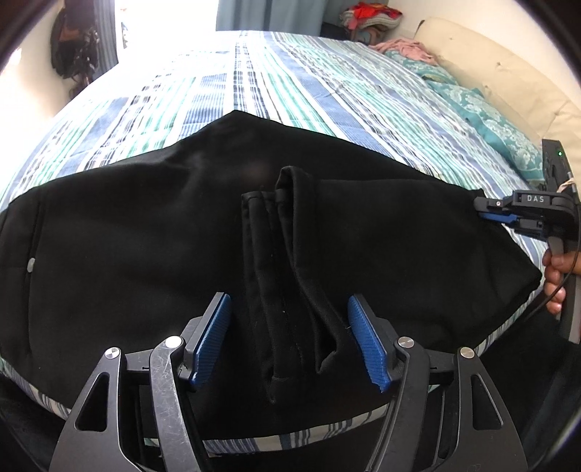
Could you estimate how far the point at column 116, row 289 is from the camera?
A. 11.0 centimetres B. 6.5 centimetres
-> A.
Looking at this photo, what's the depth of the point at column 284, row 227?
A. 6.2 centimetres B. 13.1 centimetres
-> B.
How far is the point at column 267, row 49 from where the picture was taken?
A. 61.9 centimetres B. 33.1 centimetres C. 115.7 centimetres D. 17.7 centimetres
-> A.
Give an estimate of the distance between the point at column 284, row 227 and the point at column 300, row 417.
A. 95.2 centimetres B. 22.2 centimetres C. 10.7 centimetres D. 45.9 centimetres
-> C.
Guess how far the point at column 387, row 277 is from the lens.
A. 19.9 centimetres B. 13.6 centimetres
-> B.
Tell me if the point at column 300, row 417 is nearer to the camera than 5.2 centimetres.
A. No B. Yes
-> A.
